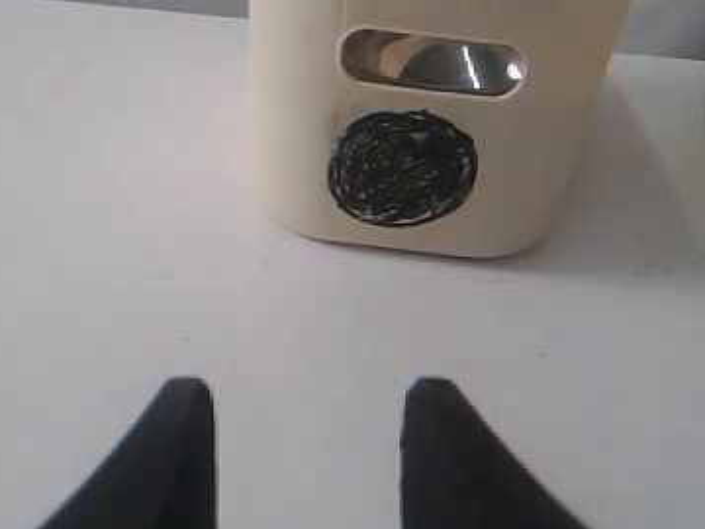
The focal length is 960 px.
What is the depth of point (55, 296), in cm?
42.1
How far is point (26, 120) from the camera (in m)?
0.56
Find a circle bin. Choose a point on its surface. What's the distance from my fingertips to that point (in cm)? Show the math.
Where the fingertips would meet: pixel (309, 446), depth: about 12.0 cm
Circle bin: pixel (371, 163), depth: about 43.7 cm
Forward = object depth - fingertip depth = 43.7 - 12.0 = 31.7 cm
Right of the fingertips: about 3.2 cm
Down from the fingertips: about -4.4 cm
Total distance = sqrt(forward^2 + right^2 + down^2) = sqrt(31.7^2 + 3.2^2 + (-4.4)^2) = 32.2 cm
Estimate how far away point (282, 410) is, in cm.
37.3
